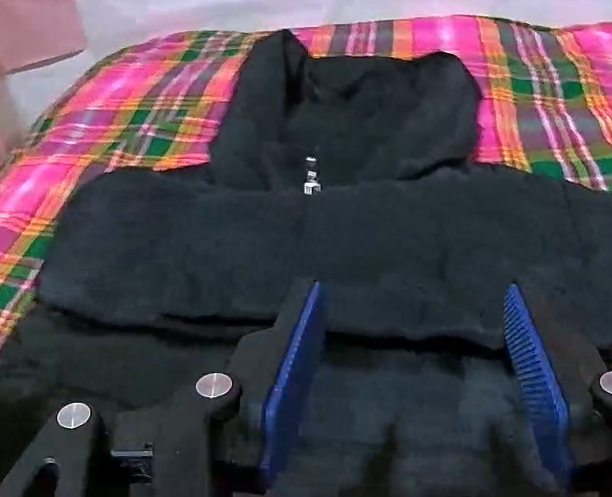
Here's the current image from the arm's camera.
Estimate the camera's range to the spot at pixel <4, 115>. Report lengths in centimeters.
About 111.6 centimeters.
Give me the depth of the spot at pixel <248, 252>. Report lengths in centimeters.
About 36.2 centimeters.
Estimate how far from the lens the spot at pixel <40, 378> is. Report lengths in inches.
About 12.7 inches.
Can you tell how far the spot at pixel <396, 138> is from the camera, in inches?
About 17.1 inches.
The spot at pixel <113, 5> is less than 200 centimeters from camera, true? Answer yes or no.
Yes.
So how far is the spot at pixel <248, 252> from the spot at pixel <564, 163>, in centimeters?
About 33.9 centimeters.
